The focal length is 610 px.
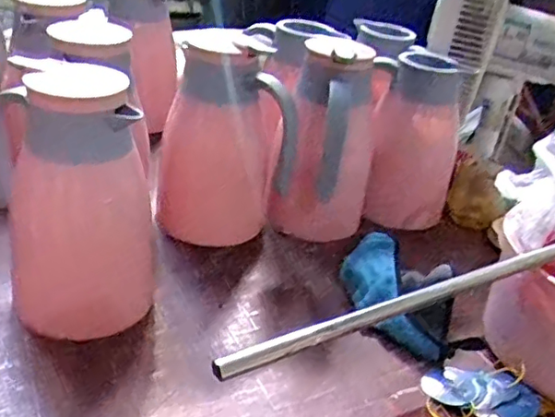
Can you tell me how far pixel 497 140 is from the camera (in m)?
1.182

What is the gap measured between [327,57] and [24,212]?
374mm

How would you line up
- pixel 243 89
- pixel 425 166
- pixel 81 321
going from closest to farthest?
pixel 81 321 < pixel 243 89 < pixel 425 166

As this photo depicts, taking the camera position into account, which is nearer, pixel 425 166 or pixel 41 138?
pixel 41 138

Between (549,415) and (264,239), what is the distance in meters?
0.392

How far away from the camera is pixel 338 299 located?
71.0cm

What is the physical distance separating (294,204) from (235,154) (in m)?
0.102

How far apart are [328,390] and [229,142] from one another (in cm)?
34.9

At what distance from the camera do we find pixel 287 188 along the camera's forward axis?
2.687 ft

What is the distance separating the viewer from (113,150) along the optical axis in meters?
0.563

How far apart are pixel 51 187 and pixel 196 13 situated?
2.046m

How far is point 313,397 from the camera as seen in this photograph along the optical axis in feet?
1.917

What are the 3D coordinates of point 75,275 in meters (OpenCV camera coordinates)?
(-0.194, 0.064, 0.584)

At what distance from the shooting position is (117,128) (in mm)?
555

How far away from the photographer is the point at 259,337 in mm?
642

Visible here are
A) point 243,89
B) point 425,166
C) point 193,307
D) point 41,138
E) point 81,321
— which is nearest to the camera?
point 41,138

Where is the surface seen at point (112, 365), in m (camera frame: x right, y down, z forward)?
(-0.158, 0.151, 0.583)

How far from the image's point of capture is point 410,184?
0.981 meters

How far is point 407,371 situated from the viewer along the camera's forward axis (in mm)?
627

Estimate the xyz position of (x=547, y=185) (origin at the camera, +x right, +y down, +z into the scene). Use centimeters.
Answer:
(27.9, -2.3, 62.9)

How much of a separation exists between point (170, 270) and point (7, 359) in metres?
0.207

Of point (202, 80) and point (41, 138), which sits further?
point (202, 80)

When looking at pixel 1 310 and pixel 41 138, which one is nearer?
pixel 41 138
